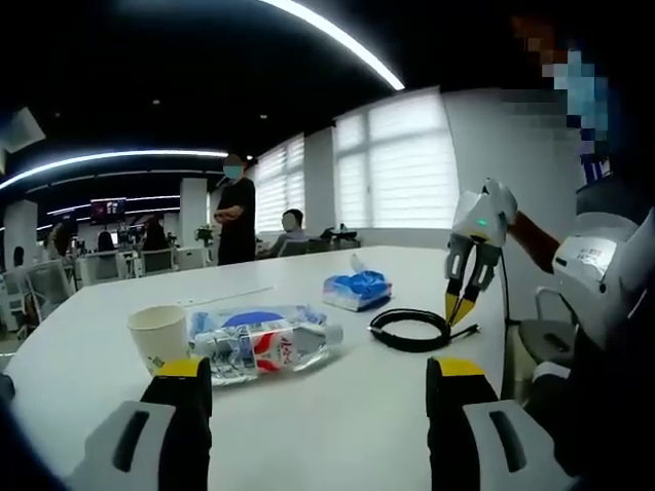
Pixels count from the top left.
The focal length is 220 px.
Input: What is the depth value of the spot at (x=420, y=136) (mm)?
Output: Close to 2159 millimeters.
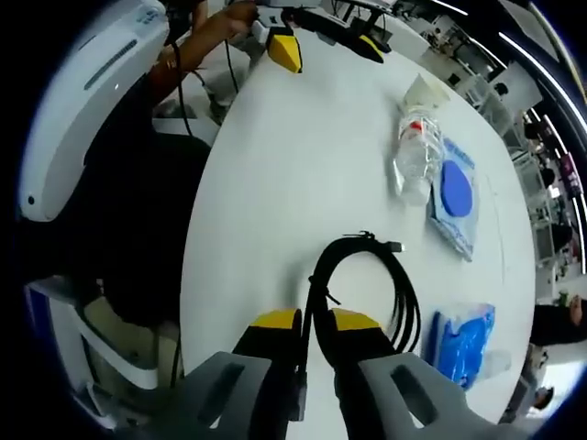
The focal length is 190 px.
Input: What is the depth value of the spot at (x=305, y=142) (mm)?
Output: Close to 212 millimeters.
